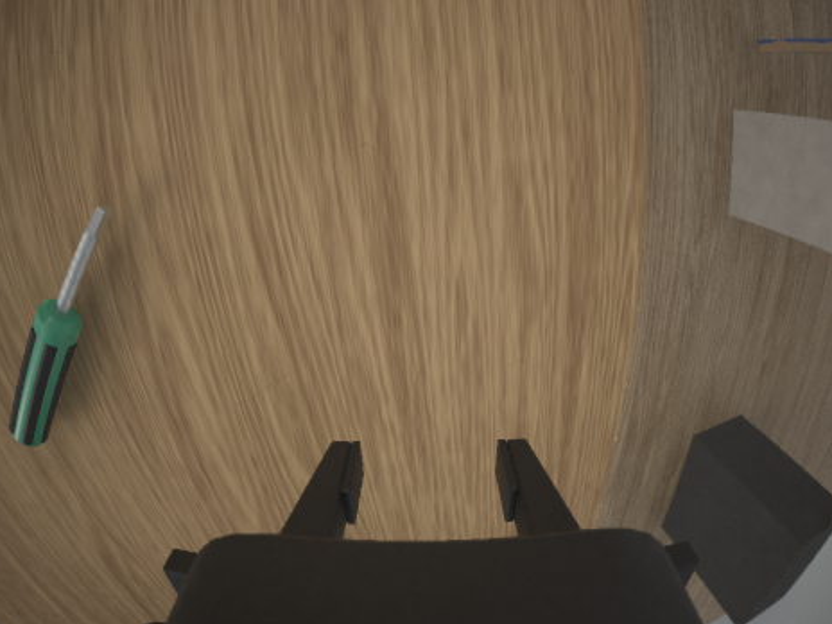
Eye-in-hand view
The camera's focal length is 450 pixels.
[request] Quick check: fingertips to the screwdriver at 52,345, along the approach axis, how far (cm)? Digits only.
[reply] 2.3
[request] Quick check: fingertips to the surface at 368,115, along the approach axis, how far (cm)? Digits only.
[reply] 6.1
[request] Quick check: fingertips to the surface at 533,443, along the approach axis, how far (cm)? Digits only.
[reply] 8.6
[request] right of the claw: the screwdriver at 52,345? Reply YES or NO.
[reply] NO
